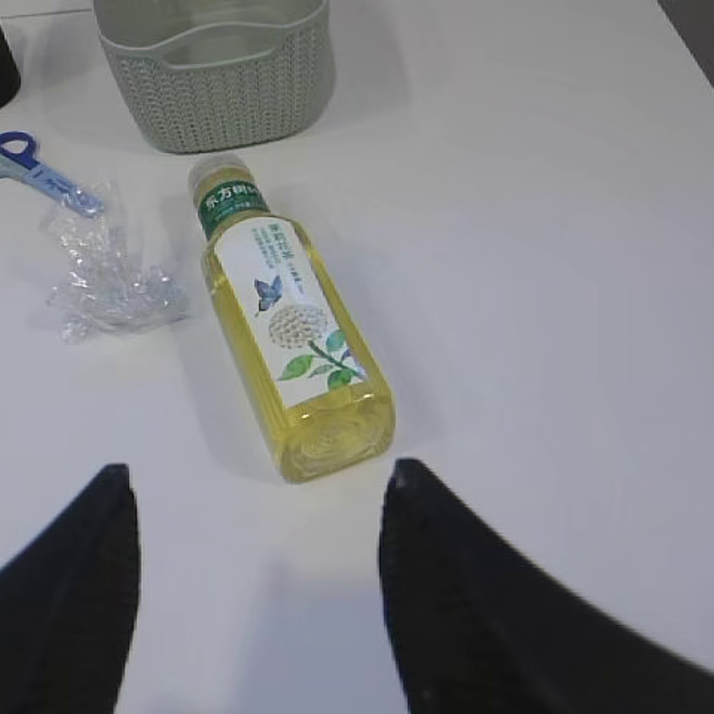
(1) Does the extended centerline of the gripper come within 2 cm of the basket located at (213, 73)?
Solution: no
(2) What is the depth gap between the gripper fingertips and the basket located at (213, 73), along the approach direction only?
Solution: Close to 382 mm.
